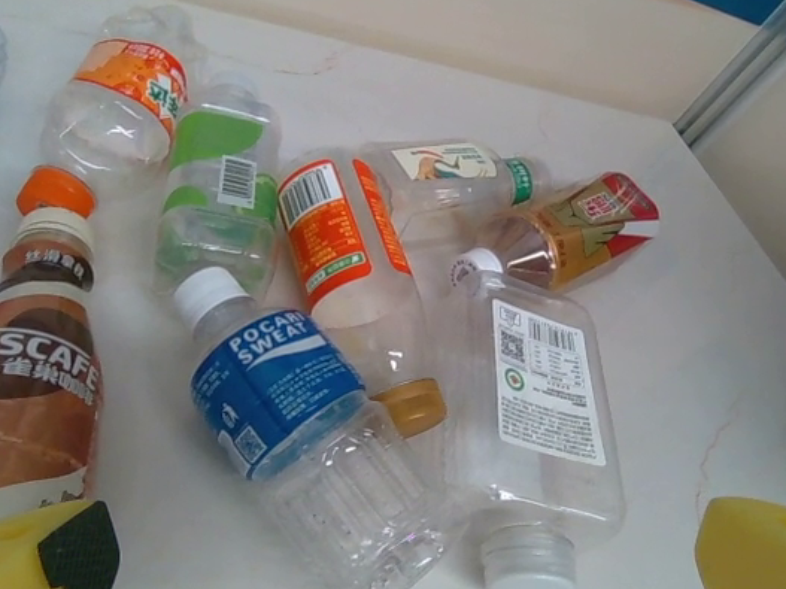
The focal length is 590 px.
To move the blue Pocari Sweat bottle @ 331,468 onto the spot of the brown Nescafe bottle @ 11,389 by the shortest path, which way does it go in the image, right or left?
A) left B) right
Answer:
A
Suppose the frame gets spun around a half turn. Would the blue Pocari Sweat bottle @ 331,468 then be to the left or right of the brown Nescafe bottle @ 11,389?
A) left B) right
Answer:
A
